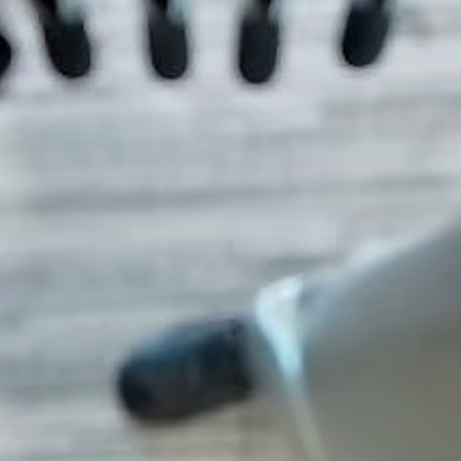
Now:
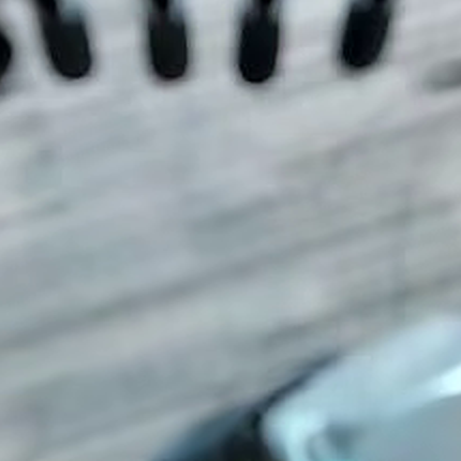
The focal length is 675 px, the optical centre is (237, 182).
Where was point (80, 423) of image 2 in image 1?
[78, 296]
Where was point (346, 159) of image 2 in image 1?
[393, 112]
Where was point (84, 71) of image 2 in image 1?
on the gripper
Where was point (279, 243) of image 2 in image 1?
[307, 176]
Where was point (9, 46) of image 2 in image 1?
on the gripper
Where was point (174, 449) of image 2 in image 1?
[160, 339]
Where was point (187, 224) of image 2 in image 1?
[223, 137]
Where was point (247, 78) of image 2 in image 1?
on the gripper
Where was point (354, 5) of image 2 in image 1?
on the gripper
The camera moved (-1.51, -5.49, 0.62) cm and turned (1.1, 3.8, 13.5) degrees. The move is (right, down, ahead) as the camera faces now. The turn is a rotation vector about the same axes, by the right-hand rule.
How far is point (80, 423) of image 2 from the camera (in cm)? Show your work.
In image 1: (78, 296)
Lens distortion: small
Corrected for the turn = (78, 296) rotated by (-1.1, -3.8, -13.5) degrees = (63, 351)
Parallax in y = 351 − 423 = -72 px
Pixels from centre = 351 − 182 = 169 px
Depth = (focal length × move down − pixels from centre × move ahead) ÷ parallax = (675 × (-5.49) − 169 × 0.62) ÷ (-72) = (-3705.75 − 104.78) ÷ (-72) = -3810.53 ÷ (-72) = 52.9 cm
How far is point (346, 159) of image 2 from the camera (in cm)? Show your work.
In image 1: (393, 112)
Lens distortion: small
Corrected for the turn = (393, 112) rotated by (-1.1, -3.8, -13.5) degrees = (328, 97)
Parallax in y = 97 − 159 = -62 px
Pixels from centre = 97 − 182 = -85 px
Depth = (focal length × move down − pixels from centre × move ahead) ÷ parallax = (675 × (-5.49) − (-85) × 0.62) ÷ (-62) = (-3705.75 − (-52.7)) ÷ (-62) = -3653.05 ÷ (-62) = 58.9 cm
